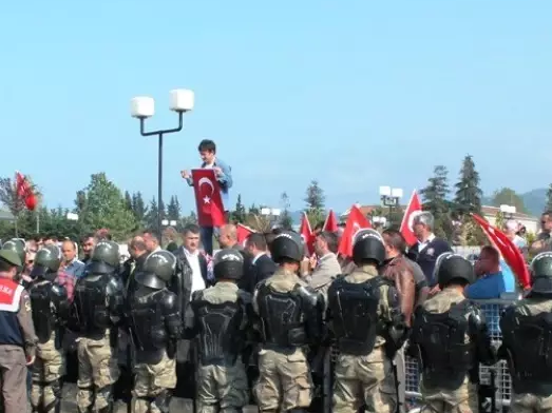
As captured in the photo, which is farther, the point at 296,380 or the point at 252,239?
the point at 252,239

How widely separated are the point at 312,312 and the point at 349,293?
49 centimetres

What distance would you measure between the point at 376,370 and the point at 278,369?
971mm

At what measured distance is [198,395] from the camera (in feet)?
34.8

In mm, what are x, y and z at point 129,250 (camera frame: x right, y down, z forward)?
(-1753, 525, 13695)

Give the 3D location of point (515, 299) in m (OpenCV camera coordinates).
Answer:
(2.05, 0.80, 9.82)

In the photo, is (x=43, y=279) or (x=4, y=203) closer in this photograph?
(x=43, y=279)

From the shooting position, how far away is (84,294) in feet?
36.9

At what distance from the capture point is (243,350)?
10.7 m

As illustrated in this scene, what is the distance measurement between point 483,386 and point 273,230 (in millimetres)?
3626

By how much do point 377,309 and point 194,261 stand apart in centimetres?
415

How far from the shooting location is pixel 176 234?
50.1ft

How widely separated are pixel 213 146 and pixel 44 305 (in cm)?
355

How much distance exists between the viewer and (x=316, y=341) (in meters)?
10.0

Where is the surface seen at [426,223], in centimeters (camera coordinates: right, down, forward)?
(165, 19, 1258)

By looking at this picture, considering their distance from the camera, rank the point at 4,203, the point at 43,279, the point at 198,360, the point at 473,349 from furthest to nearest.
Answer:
the point at 4,203, the point at 43,279, the point at 198,360, the point at 473,349

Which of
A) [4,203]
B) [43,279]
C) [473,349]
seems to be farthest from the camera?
[4,203]

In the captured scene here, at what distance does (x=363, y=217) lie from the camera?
13437 mm

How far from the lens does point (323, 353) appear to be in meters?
10.7

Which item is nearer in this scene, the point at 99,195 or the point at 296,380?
the point at 296,380

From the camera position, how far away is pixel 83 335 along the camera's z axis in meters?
11.5

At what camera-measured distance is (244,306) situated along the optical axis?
34.3ft

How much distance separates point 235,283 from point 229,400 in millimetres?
1089
